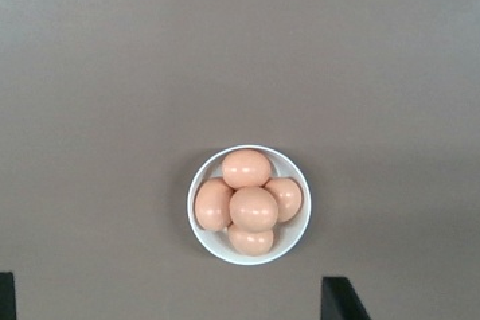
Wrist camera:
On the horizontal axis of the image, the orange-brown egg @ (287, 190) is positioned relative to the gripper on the right.
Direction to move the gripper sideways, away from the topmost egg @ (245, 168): left.
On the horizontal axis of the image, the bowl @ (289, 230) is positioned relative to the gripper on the right.
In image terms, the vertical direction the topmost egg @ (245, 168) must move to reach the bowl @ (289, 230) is down.
